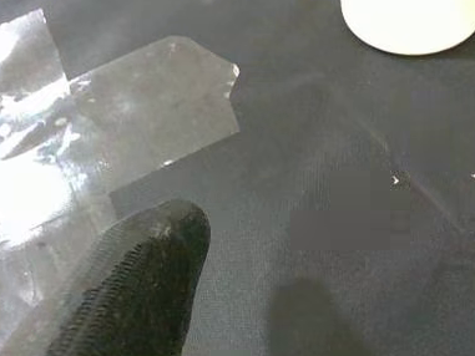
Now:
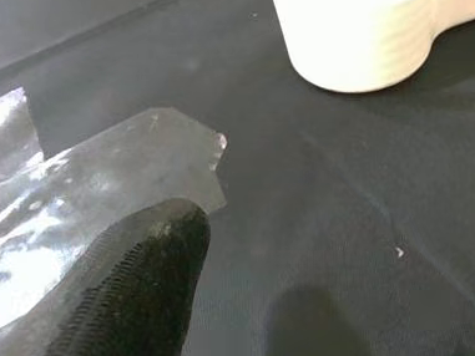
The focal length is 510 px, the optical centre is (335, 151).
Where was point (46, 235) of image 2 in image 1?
[73, 149]
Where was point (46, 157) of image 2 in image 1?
[69, 77]
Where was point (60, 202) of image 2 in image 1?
[84, 119]
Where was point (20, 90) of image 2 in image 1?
[39, 11]
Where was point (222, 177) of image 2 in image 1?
[235, 105]
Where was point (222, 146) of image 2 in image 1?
[235, 75]
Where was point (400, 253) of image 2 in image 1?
[396, 181]
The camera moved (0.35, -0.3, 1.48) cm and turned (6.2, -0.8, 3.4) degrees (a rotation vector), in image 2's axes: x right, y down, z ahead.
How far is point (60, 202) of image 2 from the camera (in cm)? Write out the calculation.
Match in image 1: (84, 119)
Lens distortion: small
Corrected for the turn = (84, 119) rotated by (-6.2, 0.8, -3.4) degrees = (93, 189)
Parallax in x = 93 - 60 = 33 px
Pixels from centre = 93 - 335 = -242 px
Depth = (focal length * move right - pixels from centre * move ahead) / parallax = (510 * 0.35 - (-242) * 1.48) / 33 = (178.5 - (-358.16)) / 33 = 536.66 / 33 = 16.3 cm
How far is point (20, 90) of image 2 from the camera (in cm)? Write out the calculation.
Match in image 1: (39, 11)
Lens distortion: small
Corrected for the turn = (39, 11) rotated by (-6.2, 0.8, -3.4) degrees = (49, 87)
Parallax in x = 49 - 20 = 29 px
Pixels from centre = 49 - 335 = -286 px
Depth = (focal length * move right - pixels from centre * move ahead) / parallax = (510 * 0.35 - (-286) * 1.48) / 29 = (178.5 - (-423.28)) / 29 = 601.78 / 29 = 20.8 cm
